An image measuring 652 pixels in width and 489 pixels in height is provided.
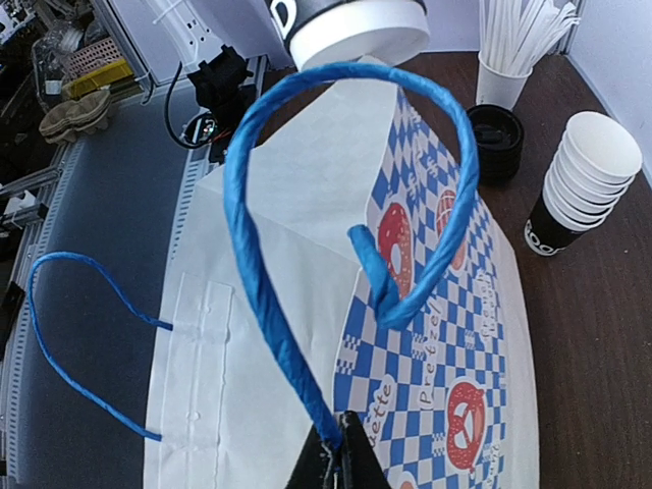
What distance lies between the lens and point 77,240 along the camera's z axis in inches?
20.85

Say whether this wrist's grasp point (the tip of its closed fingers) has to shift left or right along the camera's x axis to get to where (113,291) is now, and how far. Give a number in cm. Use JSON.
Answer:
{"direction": "left", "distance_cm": 34.6}

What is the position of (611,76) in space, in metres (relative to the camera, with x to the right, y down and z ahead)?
(0.588, -0.346, 0.499)

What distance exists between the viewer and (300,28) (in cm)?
11.5

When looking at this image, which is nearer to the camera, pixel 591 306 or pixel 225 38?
pixel 591 306

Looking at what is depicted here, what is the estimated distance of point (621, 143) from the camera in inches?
10.01

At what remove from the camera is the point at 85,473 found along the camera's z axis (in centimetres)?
33.9

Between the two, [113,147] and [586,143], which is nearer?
[586,143]

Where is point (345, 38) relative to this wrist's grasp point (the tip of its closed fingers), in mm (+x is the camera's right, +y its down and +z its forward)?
(4, -128, 17)

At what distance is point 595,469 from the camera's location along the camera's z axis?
274 mm

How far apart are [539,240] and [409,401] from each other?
0.360m

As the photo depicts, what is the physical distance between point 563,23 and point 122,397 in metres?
0.811

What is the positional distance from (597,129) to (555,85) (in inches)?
16.14

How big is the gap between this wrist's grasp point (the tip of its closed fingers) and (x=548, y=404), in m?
0.377

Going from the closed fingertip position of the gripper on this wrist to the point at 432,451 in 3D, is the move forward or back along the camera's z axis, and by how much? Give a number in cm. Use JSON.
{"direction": "forward", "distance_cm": 4.0}

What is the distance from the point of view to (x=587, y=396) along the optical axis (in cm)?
32.0

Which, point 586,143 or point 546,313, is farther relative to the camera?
point 546,313

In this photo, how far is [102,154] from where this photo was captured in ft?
2.067

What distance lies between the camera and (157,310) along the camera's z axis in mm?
447

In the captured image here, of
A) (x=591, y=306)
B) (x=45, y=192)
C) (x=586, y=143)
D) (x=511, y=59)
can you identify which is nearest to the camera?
(x=586, y=143)

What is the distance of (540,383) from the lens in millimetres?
339

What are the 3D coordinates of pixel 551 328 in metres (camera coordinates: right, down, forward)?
(0.279, 0.109, 0.368)

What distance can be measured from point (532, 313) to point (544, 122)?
0.357m

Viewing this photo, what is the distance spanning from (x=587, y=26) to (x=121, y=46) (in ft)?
3.436

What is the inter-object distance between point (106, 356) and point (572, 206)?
63.6cm

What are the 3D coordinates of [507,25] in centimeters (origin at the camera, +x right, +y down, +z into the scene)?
(25.7, -31.4, 38.9)

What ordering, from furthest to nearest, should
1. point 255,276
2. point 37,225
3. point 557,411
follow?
point 37,225 > point 557,411 > point 255,276
